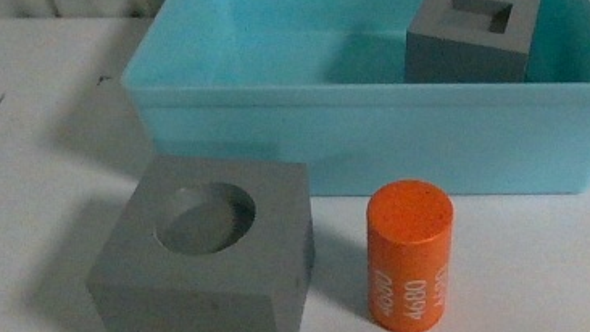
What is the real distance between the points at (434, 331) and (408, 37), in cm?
20.6
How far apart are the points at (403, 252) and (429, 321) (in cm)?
6.2
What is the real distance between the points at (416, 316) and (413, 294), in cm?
2.1
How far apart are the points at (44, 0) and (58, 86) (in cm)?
8.8
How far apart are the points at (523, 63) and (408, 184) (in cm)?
17.0
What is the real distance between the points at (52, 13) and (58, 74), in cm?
7.0
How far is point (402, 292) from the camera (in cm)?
34.1
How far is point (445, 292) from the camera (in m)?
0.360
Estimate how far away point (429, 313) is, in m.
0.351
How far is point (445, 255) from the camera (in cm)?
34.2
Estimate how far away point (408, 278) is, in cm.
33.0
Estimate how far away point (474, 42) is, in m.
0.502
